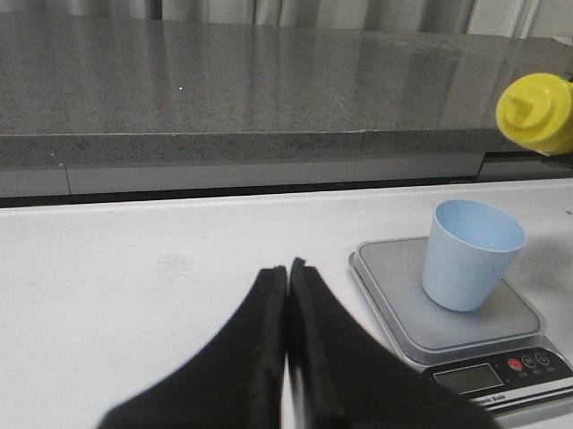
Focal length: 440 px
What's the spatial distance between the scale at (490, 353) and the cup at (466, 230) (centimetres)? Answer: roughly 10.8 centimetres
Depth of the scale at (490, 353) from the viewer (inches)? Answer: It's roughly 15.2 inches from the lens.
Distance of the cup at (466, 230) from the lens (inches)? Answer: 16.0 inches.
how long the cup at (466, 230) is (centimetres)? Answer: close to 10.2 centimetres
